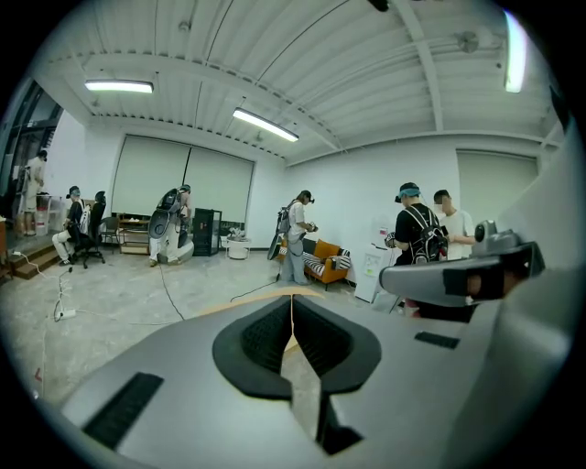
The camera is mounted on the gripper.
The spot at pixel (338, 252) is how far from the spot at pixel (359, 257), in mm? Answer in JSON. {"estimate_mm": 384}
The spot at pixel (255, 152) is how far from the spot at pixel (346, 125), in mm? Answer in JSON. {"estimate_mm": 2318}
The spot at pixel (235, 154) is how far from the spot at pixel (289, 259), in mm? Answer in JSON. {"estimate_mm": 2877}
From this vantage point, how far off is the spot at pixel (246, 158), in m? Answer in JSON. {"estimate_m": 3.223}
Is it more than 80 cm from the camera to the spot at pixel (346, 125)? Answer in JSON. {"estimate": true}
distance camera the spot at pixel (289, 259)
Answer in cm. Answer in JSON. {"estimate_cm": 220.8}
